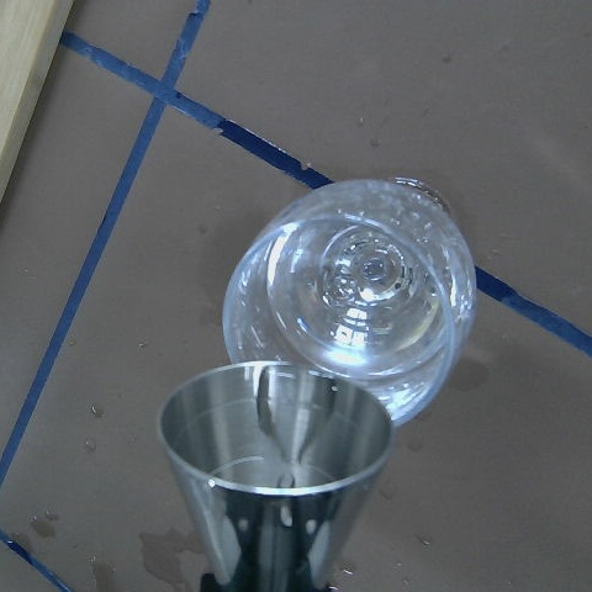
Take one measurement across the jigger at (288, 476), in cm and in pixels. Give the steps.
True span ≈ 6.1 cm
Edge pixels: (175, 476), (376, 476)
Apparent span = 376 - 175 = 201 px
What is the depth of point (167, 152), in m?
0.373
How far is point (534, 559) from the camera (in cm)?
34.4
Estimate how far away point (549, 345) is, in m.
0.317
